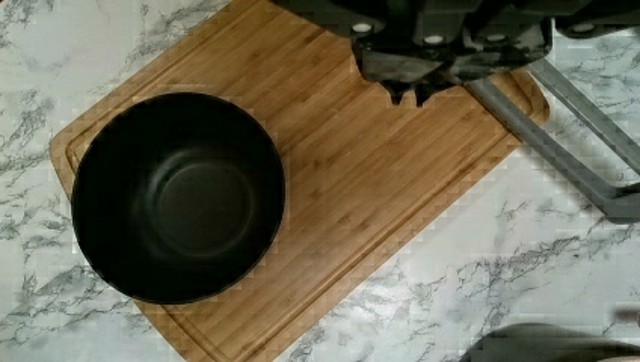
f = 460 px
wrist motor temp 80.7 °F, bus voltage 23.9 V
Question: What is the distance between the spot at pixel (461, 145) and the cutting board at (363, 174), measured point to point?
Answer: ~9.6 centimetres.

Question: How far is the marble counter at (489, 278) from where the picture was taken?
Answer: ~43.0 centimetres.

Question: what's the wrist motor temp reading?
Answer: 80.7 °F

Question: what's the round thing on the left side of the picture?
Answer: It's a black bowl.

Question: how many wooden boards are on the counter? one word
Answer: One

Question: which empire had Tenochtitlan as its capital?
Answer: Tenochtitlan was the capital of the Aztec Empire.

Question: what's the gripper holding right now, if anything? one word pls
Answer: Nothing

